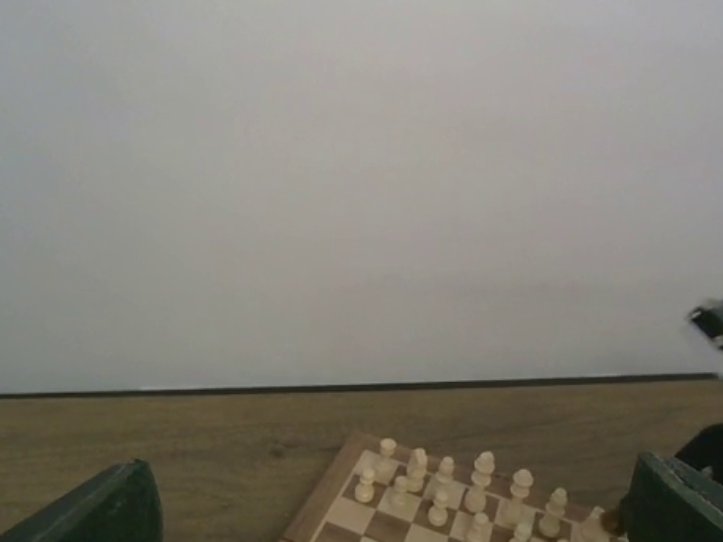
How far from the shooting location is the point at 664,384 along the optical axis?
763 millimetres

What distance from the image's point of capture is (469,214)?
657 millimetres

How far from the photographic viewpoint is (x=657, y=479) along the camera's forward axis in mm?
83

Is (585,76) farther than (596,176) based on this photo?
No

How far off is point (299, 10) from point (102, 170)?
227 millimetres

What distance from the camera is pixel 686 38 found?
2.025ft

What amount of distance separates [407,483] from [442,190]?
11.53 inches

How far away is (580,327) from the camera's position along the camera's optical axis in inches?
29.77

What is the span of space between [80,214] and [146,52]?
16.2 cm

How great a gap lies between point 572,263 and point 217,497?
460 millimetres

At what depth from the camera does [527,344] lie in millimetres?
751

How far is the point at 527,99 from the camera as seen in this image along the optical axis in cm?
61.4

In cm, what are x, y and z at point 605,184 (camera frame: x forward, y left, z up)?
(67.5, -27.3, 9.7)

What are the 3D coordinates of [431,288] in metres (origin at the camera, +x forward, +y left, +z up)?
(0.688, -0.078, -0.019)

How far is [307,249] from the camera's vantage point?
2.095 ft

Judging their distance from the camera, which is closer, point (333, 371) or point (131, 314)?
point (131, 314)

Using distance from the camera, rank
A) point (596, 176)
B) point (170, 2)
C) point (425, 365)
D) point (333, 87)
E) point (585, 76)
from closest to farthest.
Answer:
point (170, 2), point (333, 87), point (585, 76), point (596, 176), point (425, 365)

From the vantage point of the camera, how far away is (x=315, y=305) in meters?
0.668

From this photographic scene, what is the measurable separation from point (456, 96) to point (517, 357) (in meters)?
0.336

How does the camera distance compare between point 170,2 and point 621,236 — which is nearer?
point 170,2

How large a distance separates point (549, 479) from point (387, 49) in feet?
1.427

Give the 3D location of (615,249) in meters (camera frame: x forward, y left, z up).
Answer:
(0.715, -0.301, 0.026)

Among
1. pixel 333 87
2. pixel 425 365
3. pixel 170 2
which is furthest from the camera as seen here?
pixel 425 365
